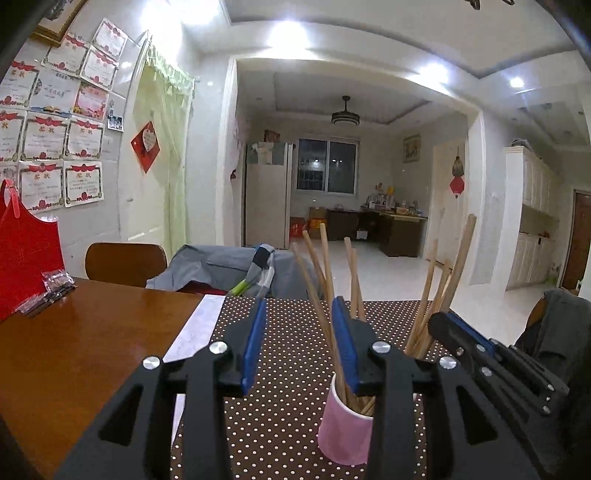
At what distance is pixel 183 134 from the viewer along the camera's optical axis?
172.4 centimetres

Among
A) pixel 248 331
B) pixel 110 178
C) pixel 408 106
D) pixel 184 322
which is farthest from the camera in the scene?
pixel 408 106

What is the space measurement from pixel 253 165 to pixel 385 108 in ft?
8.072

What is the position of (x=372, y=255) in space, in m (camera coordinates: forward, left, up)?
(3.498, -1.198, -0.142)

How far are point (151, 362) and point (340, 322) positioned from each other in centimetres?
8.4

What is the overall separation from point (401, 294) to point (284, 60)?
2698 mm

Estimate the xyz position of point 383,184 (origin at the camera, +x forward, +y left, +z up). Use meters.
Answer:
(4.464, -1.838, 1.339)

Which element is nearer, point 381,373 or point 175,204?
point 381,373

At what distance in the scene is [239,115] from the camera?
2576mm

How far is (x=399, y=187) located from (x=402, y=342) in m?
4.500

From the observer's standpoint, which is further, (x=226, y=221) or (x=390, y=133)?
(x=390, y=133)

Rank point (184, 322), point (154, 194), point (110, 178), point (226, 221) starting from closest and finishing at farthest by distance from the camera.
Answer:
point (184, 322)
point (110, 178)
point (154, 194)
point (226, 221)

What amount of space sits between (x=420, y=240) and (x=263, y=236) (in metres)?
2.630

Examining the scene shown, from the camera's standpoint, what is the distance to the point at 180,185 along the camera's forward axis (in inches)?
72.26

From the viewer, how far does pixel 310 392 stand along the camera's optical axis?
269 mm

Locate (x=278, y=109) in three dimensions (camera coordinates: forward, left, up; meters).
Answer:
(3.715, 0.360, 2.605)

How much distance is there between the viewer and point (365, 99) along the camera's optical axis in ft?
9.686

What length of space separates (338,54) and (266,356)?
2549 mm

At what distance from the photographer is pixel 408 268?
2951 mm

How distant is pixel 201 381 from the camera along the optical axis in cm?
6.1

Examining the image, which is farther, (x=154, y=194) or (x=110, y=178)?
(x=154, y=194)

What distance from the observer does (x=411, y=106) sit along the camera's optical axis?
111.41 inches

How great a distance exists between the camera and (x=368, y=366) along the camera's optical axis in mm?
72
